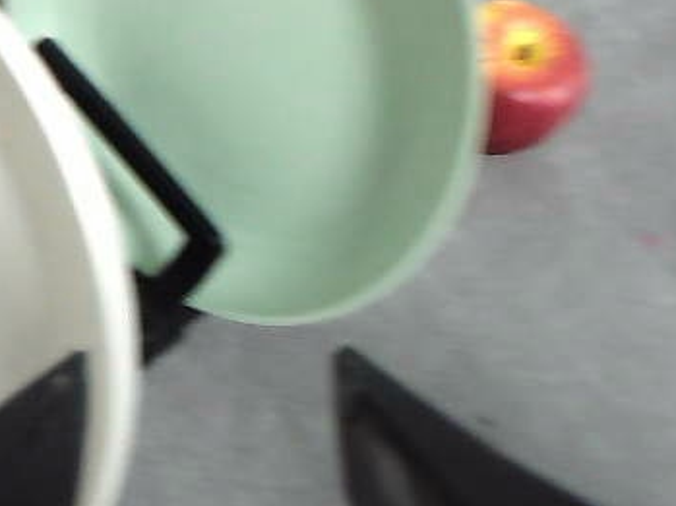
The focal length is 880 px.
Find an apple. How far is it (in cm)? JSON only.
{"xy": [531, 76], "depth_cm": 42.7}
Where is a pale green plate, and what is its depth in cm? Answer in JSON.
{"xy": [248, 26], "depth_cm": 31.8}
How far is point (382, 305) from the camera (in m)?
0.41
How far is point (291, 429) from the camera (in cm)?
37.1
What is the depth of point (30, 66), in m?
0.20
